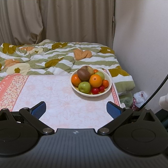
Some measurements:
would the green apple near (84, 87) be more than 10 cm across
no
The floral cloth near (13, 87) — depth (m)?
The depth is 0.453 m.
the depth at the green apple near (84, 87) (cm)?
About 39.6 cm.
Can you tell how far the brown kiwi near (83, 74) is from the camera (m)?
Approximately 0.411 m.
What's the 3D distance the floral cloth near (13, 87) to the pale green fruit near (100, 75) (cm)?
Around 46.7 cm.
